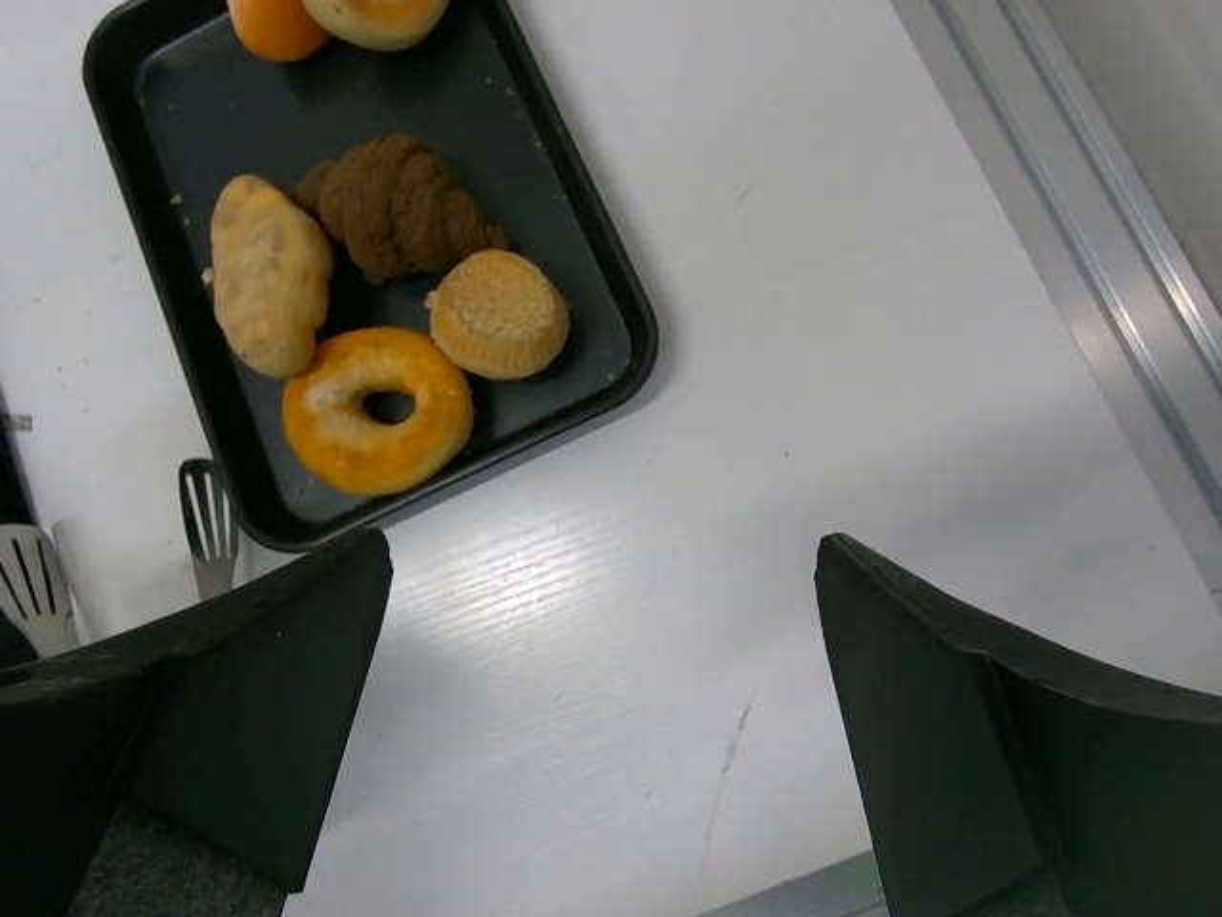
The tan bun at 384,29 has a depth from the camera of 391 mm.
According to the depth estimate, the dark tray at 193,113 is 441 mm from the camera.
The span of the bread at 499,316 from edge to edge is 64 mm.
